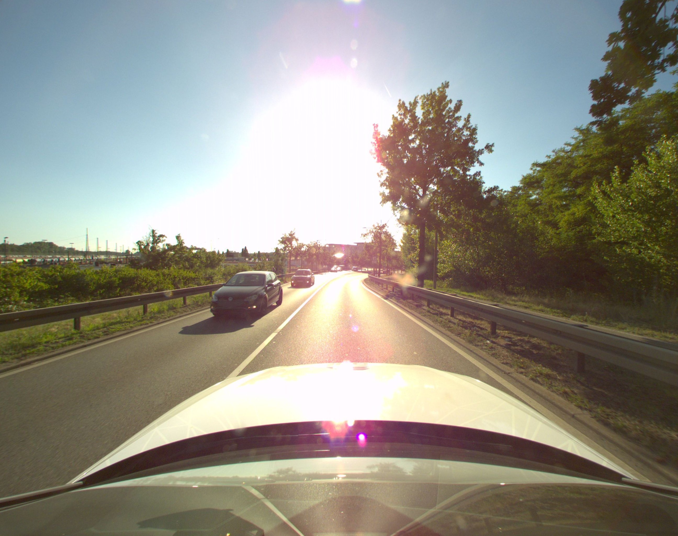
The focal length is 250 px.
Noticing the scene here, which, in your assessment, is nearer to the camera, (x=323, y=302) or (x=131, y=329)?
(x=131, y=329)

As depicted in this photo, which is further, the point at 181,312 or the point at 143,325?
the point at 181,312

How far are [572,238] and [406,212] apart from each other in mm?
11299

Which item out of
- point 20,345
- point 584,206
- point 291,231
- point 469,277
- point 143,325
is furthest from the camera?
point 291,231

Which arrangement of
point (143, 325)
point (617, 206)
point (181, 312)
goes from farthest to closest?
point (617, 206) → point (181, 312) → point (143, 325)

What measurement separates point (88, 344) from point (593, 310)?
542 inches

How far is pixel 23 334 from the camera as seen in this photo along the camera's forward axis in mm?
5629

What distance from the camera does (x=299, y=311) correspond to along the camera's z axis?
900cm

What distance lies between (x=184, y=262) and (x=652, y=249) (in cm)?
2745

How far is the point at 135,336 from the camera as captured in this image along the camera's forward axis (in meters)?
5.85

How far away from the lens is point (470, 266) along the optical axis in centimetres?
1688

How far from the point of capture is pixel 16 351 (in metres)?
4.35

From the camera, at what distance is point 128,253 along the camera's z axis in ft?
55.2

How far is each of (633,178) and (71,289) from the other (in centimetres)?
2184

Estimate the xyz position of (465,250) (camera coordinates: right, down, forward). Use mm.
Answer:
(8715, -1146, 18223)

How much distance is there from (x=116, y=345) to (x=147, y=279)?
965 centimetres

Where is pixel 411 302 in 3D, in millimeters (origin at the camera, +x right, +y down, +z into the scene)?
(2871, 1492, 10704)

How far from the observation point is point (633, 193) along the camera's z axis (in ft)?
30.0

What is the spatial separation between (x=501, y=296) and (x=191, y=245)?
2304cm

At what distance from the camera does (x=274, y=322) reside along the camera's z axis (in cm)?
729

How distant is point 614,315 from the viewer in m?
7.99

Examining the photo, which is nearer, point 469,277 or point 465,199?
point 465,199

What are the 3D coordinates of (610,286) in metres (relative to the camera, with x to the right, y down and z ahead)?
(11.00, 0.83, 10.48)
